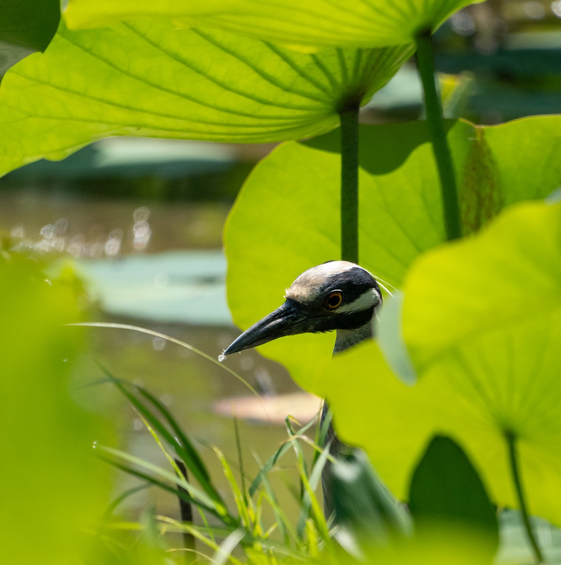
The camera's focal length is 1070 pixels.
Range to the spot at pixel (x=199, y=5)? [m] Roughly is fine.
roughly 0.70 m

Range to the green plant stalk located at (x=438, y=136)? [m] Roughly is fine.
roughly 0.81 m

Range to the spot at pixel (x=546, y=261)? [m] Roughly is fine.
roughly 0.57 m

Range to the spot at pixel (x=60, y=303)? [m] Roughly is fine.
roughly 0.49 m

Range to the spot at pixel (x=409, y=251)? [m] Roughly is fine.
roughly 0.99 m

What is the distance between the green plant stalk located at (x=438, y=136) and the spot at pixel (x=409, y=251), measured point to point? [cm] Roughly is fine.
roughly 20 cm

